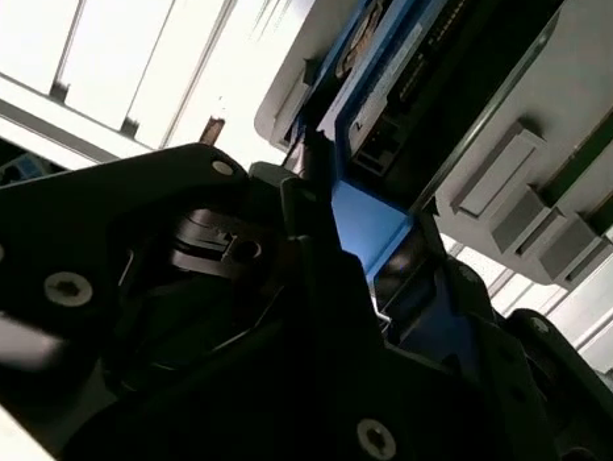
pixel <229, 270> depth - 10.5 centimeters.
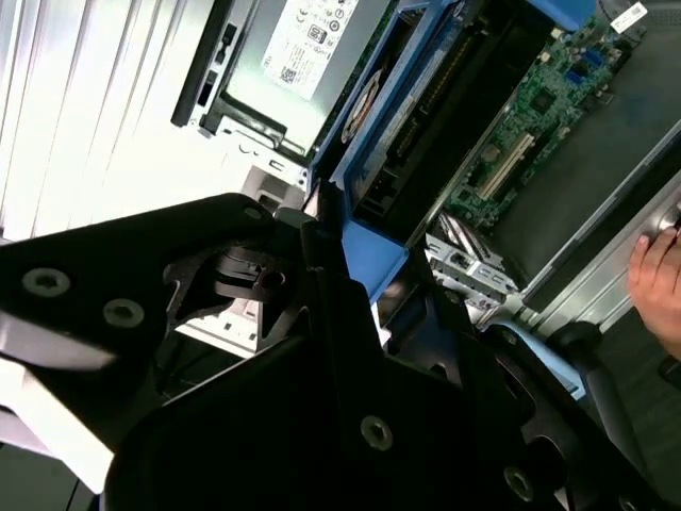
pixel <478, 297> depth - 43.3 centimeters.
